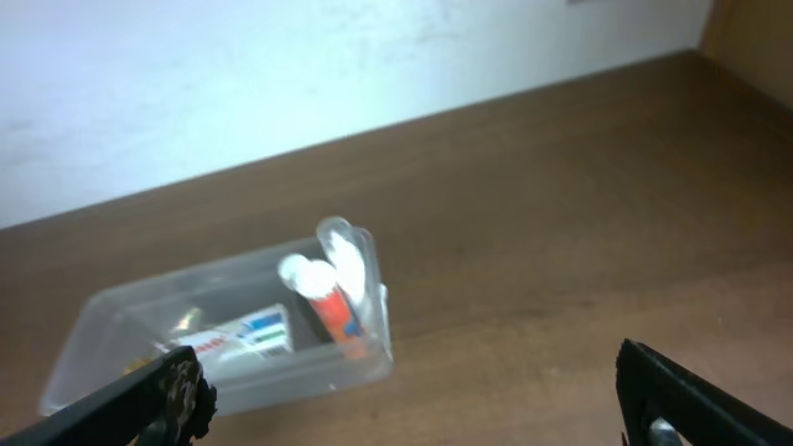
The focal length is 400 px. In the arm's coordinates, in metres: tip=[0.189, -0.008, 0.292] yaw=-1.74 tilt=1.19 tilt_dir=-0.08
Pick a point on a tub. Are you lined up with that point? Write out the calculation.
Tub: pixel (186, 285)
Going straight down, the gripper lands: below the image
Error right in the image ≈ -0.283 m
Error up in the image ≈ 0.208 m
Image right, in the arm's axes = (cos(yaw), sin(yaw)) = (cos(-1.74), sin(-1.74)) = (-0.168, -0.986)
Image up, in the arm's axes = (-sin(yaw), cos(yaw)) = (0.986, -0.168)
Move = error right * image right + error up * image up = -0.283 * (-0.168, -0.986) + 0.208 * (0.986, -0.168) = (0.253, 0.244) m
Goal = tip + move = (0.189, -0.008) + (0.253, 0.244) = (0.442, 0.236) m
Distance to move = sqrt(0.253^2 + 0.244^2) = 0.351 m
Lined up (within 0.02 m)? 0.351 >= 0.02, so no
